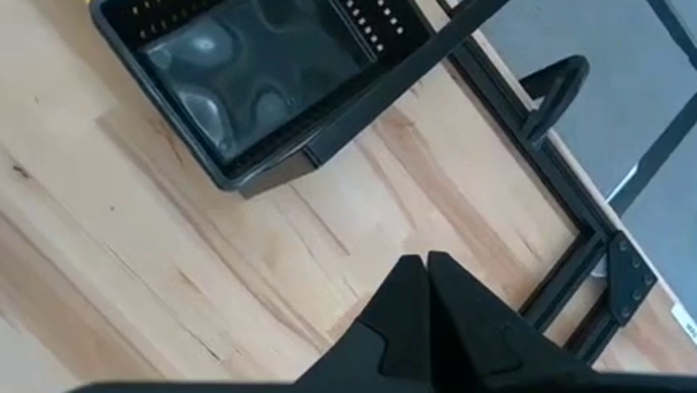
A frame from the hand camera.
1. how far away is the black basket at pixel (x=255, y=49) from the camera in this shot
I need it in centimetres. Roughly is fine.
Around 32cm.
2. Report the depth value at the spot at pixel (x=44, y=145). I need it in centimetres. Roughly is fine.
Around 34cm.
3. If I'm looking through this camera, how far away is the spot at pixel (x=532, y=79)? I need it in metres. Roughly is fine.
Around 0.49m.
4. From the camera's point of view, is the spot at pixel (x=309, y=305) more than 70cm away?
Nope.
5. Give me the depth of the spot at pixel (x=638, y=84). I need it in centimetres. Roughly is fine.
Around 164cm.
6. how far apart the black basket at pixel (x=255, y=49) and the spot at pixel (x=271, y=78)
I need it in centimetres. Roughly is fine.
Around 2cm.
